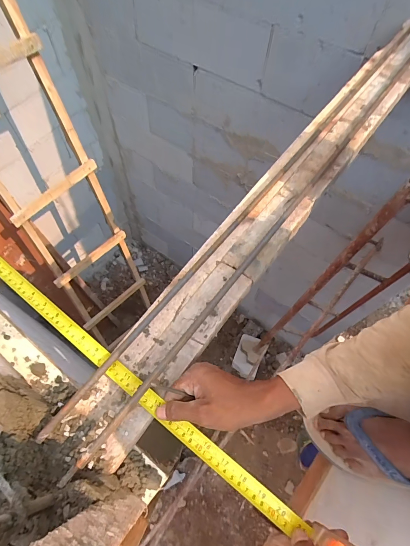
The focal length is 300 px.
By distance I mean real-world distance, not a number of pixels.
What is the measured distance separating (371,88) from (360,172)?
0.45m

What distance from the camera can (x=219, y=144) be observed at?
4.632 ft

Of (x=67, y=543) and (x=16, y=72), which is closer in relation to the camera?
(x=67, y=543)

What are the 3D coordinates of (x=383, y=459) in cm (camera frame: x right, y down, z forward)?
(25.6, 27.0, 41.7)

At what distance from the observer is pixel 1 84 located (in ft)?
4.50

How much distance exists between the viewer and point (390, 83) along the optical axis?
2.177 ft

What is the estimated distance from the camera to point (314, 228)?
1.34m

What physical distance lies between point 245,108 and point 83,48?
3.303ft

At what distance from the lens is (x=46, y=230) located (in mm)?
1996

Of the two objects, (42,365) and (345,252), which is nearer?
(42,365)

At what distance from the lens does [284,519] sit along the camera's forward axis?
0.970ft

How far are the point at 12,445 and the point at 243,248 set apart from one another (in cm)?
37.6

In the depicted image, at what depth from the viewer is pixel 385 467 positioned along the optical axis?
41.5cm

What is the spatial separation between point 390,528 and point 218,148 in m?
1.40

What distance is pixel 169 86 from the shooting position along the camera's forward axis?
1448 millimetres

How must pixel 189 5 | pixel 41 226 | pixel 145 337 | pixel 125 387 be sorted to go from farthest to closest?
pixel 41 226, pixel 189 5, pixel 145 337, pixel 125 387

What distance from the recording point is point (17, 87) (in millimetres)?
1389

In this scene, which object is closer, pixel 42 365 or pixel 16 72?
pixel 42 365

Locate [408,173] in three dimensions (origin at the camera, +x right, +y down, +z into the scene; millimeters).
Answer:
(641, -306, 1043)

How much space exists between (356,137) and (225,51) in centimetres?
78.2

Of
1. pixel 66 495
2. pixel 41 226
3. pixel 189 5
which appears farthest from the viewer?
pixel 41 226

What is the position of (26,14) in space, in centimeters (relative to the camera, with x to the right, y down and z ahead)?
(-77.0, -109.3, 136.6)

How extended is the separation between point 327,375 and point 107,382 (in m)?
0.26
